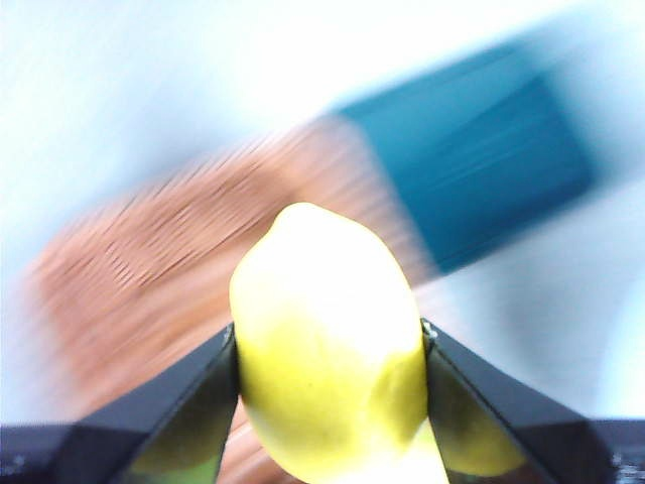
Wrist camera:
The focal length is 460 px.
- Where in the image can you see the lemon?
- (328, 353)
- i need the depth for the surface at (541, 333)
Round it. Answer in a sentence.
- I'd estimate 35 centimeters.
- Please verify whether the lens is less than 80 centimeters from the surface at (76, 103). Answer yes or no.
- yes
